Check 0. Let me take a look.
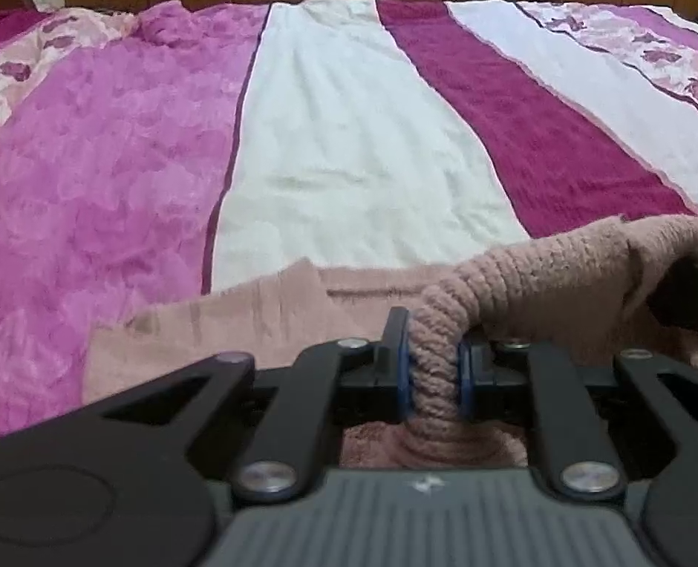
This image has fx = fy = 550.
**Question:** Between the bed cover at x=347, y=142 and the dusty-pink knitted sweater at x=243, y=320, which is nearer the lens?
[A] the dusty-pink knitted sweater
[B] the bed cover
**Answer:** A

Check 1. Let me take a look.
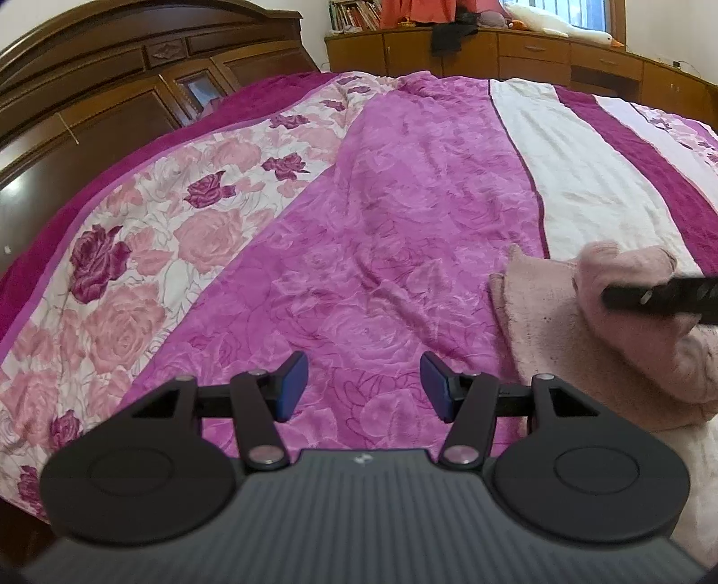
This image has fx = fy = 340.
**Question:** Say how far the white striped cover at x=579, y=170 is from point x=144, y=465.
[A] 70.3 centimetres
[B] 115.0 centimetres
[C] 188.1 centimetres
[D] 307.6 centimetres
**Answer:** A

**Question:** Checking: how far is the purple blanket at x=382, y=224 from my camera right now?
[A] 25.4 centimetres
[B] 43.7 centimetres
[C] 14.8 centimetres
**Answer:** B

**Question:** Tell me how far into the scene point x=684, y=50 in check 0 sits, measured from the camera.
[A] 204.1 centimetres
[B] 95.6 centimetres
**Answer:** B

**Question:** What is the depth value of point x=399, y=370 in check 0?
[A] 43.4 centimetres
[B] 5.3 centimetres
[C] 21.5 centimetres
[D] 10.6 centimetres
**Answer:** D

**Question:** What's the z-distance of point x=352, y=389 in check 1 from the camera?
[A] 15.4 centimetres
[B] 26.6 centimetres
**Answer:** B

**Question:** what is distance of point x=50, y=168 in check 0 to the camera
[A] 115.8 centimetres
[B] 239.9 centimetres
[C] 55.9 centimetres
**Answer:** C

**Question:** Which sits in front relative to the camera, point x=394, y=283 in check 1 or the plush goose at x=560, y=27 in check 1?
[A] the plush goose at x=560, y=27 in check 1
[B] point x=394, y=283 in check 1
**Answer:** B

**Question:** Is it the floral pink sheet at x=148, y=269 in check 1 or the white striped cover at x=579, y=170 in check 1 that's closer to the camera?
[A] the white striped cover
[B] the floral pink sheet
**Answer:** B

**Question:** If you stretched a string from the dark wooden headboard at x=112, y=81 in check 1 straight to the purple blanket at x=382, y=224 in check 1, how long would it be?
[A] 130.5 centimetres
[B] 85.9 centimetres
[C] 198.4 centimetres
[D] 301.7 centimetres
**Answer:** B

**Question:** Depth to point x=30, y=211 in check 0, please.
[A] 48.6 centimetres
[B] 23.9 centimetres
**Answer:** A

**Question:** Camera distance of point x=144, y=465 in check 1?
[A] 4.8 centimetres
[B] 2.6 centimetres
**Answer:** A

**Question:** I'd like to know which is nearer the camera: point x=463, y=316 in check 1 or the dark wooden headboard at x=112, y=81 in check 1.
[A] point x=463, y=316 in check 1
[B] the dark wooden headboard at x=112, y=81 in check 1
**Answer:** A

